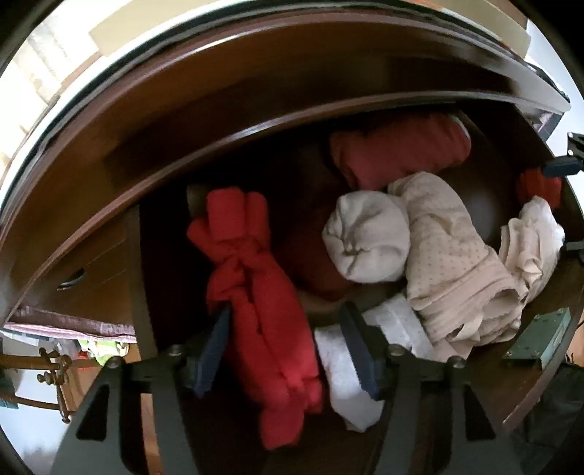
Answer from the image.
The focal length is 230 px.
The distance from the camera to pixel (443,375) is 61mm.
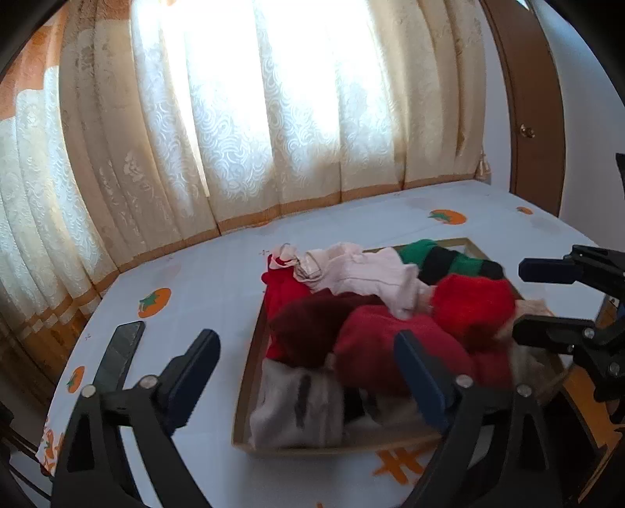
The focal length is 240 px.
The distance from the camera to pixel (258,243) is 503mm.
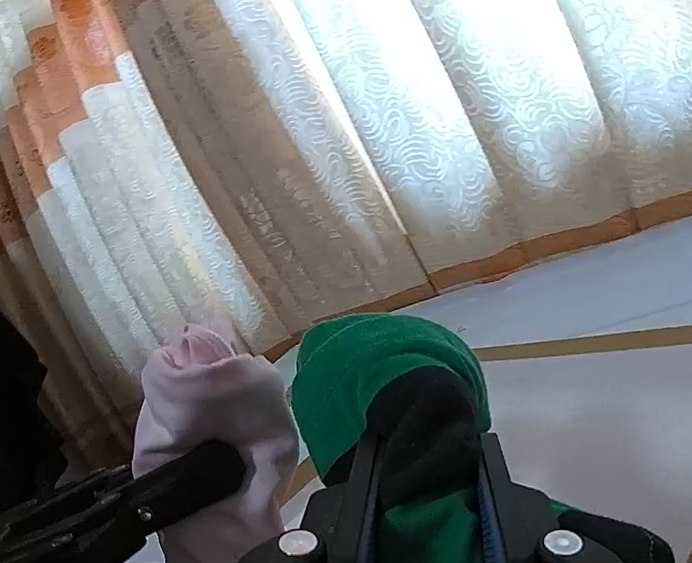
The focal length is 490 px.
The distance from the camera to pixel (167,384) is 160mm.
